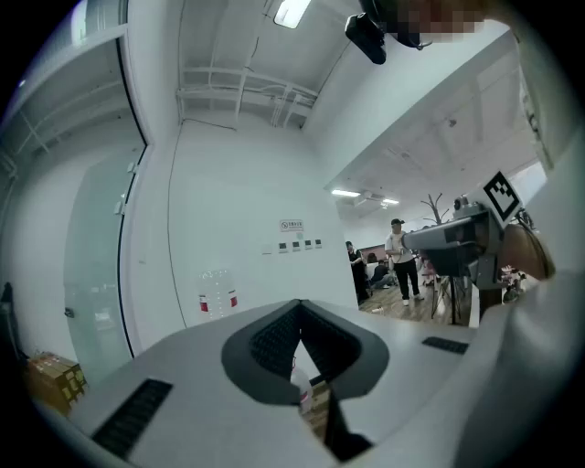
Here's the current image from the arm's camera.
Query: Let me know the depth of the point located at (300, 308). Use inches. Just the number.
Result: 3.9
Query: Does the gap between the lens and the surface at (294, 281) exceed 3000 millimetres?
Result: Nope
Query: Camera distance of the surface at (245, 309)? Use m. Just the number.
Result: 1.009
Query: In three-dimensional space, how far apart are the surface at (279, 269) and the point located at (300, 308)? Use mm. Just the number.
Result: 1168
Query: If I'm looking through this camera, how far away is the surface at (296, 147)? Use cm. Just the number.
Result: 182.3
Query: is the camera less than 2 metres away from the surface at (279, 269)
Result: Yep
